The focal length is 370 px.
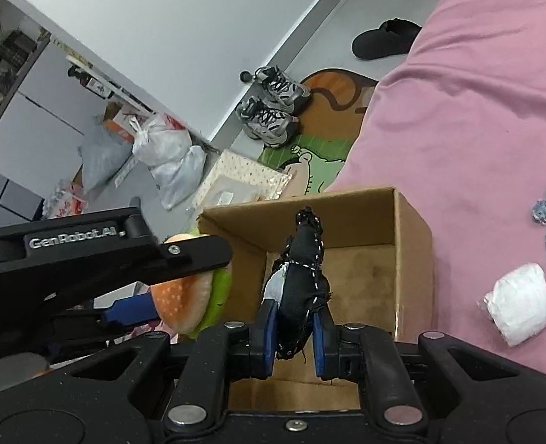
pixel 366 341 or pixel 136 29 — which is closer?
pixel 366 341

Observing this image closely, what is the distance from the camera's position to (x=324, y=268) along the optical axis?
0.974 ft

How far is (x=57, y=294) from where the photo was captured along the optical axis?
0.122 meters

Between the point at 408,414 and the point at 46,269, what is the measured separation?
115 mm

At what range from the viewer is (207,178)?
1224mm

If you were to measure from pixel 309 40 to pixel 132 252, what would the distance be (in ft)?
4.398

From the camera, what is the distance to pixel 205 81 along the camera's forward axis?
3.711ft

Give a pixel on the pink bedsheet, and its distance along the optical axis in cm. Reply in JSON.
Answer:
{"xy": [508, 92], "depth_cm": 24.7}

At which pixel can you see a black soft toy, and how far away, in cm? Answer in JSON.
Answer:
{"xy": [304, 280], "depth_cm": 12.9}

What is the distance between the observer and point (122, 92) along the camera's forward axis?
3.983ft

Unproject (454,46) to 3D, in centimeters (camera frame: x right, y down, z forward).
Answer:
(17.9, -17.7, 30.6)

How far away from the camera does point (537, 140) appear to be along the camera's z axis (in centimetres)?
22.7

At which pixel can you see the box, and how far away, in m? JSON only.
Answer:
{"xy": [409, 240], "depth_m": 0.195}

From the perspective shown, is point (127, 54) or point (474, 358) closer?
point (474, 358)

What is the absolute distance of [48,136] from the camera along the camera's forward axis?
181.8cm

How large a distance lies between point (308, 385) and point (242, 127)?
1092mm

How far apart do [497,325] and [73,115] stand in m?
2.237

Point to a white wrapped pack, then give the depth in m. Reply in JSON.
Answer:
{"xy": [520, 304], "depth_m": 0.180}

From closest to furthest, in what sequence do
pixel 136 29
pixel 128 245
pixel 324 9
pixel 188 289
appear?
pixel 128 245 < pixel 188 289 < pixel 136 29 < pixel 324 9

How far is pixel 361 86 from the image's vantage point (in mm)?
998

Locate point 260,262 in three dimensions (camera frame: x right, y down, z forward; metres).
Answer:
(-0.011, 0.035, 0.324)
